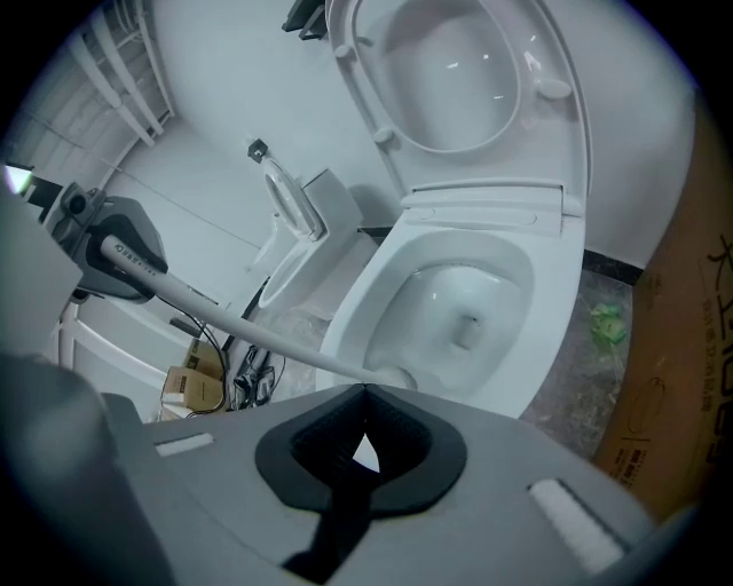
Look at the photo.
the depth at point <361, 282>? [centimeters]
36.8 centimeters from the camera.
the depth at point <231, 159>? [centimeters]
139.2 centimeters from the camera.
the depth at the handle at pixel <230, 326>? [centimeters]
13.6 centimeters from the camera.
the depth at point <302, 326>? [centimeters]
124.1 centimeters from the camera.
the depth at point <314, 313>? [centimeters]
102.4 centimeters from the camera.
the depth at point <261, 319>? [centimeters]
184.4 centimeters from the camera.
